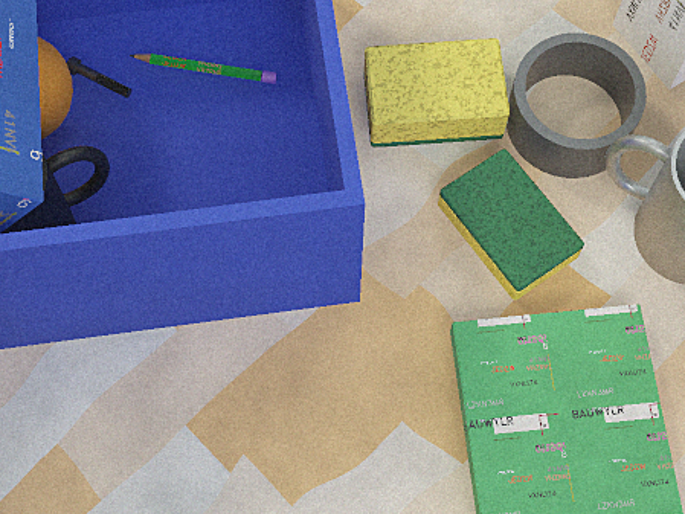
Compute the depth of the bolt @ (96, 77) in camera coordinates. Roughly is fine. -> 916 mm
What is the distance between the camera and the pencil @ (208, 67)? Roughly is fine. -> 921 mm
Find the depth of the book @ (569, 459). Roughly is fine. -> 811 mm
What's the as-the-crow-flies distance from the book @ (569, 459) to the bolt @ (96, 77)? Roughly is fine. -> 427 mm
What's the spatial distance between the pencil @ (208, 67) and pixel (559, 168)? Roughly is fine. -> 263 mm
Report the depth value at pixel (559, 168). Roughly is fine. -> 892 mm
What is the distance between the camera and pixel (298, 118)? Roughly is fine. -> 916 mm
